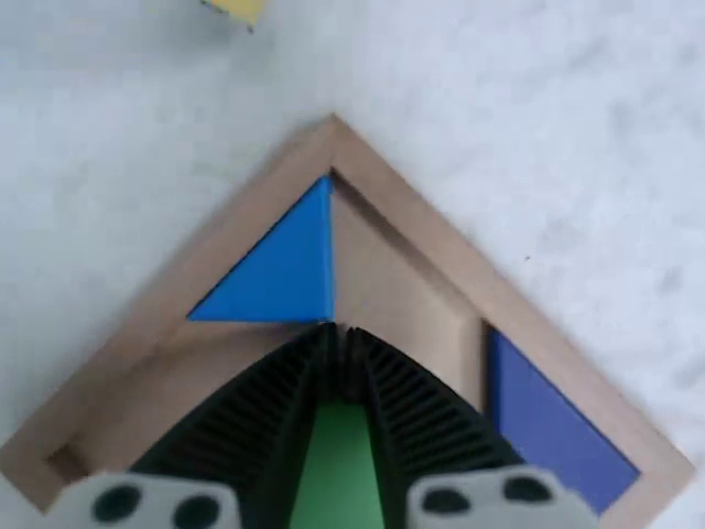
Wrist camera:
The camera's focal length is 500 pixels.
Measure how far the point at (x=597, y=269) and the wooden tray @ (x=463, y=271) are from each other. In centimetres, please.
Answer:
It comes to 3.7 centimetres.
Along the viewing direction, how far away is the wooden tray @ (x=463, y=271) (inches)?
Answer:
About 4.7 inches.
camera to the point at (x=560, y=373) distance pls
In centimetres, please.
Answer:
Around 12.1 centimetres.
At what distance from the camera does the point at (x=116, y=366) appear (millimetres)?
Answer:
Its depth is about 121 millimetres.
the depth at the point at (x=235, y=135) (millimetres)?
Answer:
Estimated at 123 millimetres.
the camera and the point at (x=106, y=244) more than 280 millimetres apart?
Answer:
No.
